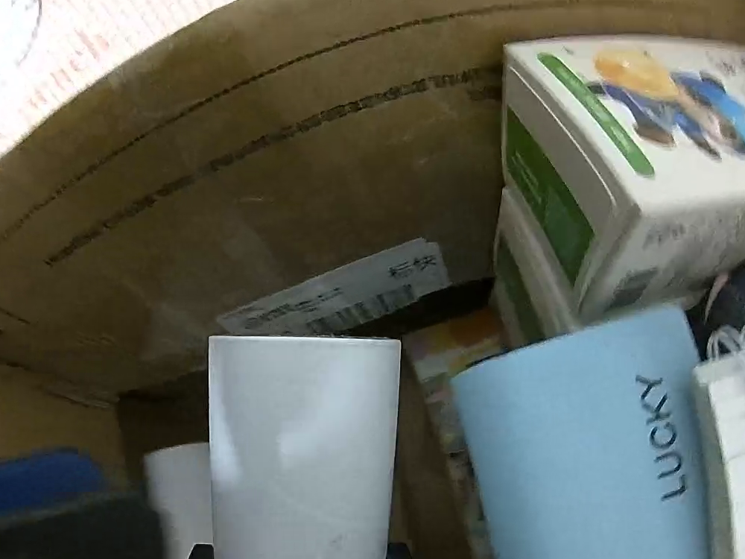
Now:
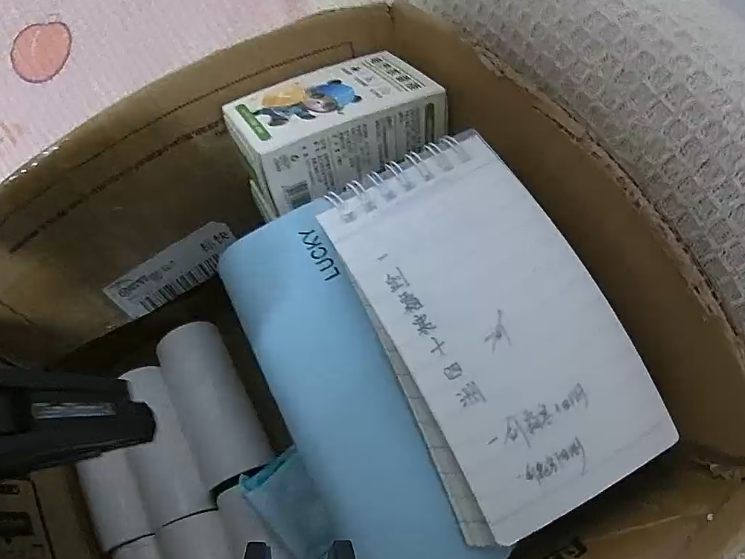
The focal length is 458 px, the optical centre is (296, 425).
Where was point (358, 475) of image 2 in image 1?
out of view
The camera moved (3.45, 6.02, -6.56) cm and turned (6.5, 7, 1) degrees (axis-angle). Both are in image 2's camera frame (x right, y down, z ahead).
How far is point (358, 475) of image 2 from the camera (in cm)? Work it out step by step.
In image 1: out of view, so can't triangulate
Depth by eye ≈ 15.5 cm
